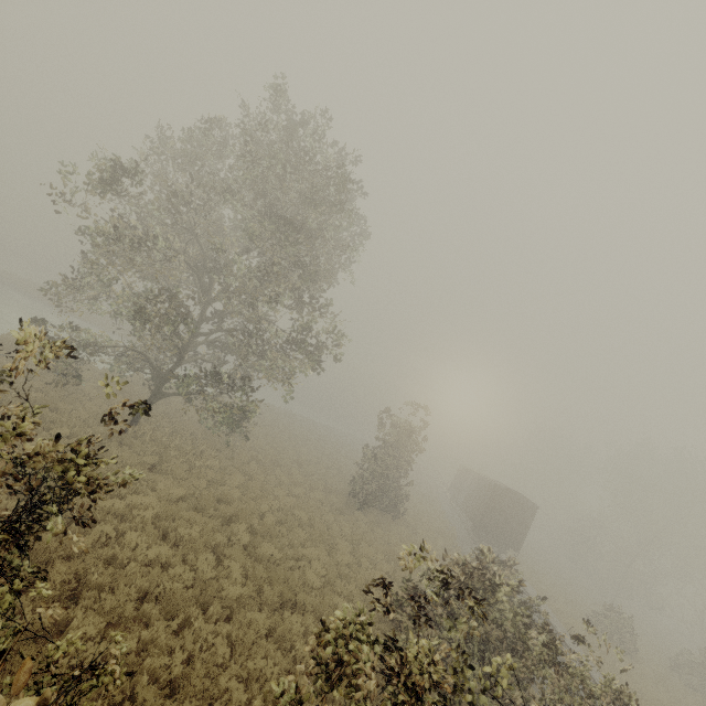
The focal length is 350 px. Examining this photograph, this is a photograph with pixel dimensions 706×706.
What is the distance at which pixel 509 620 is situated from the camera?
29.9 ft

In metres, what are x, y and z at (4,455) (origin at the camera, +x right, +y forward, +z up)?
(-3.10, 3.15, -0.91)

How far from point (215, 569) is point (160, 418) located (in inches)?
414

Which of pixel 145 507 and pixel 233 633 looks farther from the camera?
pixel 145 507

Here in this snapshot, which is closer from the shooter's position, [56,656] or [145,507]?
[56,656]

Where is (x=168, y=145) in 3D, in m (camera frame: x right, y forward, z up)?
(-7.06, 13.48, 7.94)

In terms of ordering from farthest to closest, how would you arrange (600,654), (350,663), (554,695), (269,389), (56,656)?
(269,389) > (600,654) > (554,695) > (350,663) > (56,656)

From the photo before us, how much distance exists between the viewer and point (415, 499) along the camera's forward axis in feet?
113

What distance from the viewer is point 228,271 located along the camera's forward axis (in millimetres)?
13055

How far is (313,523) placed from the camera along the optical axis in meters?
15.2

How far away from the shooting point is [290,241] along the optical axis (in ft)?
39.6

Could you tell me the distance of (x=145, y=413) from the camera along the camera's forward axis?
4039 mm

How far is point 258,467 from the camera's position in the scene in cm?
1844

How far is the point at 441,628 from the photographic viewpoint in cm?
927

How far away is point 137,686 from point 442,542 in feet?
69.9

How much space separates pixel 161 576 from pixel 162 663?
2284 millimetres

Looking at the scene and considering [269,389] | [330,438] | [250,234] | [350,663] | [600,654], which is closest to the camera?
[350,663]

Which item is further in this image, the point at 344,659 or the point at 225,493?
the point at 225,493

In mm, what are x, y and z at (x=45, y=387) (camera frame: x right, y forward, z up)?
(-12524, 14391, -1417)

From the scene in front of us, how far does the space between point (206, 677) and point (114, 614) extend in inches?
81.9
